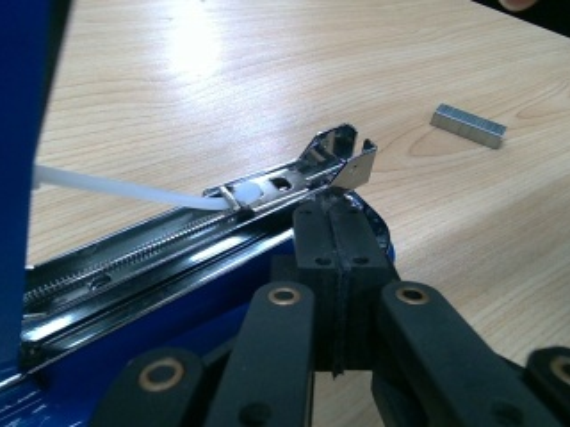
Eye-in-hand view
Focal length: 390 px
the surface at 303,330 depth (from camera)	0.060 meters.
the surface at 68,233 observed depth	0.135 meters.
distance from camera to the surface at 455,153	0.190 meters.
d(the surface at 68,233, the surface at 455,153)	0.173 meters.
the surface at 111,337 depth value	0.083 meters.
